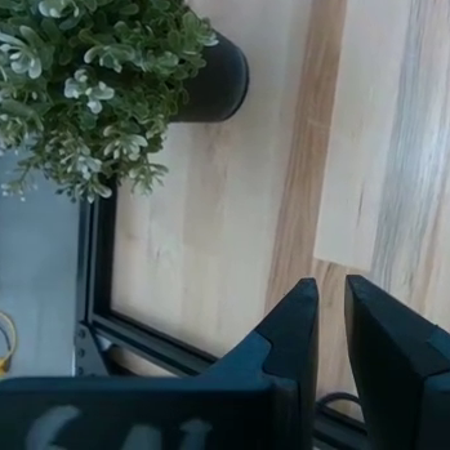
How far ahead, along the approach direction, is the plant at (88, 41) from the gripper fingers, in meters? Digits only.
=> 0.093
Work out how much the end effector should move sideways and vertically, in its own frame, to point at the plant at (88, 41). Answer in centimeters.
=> 9.5 left, 6.7 up
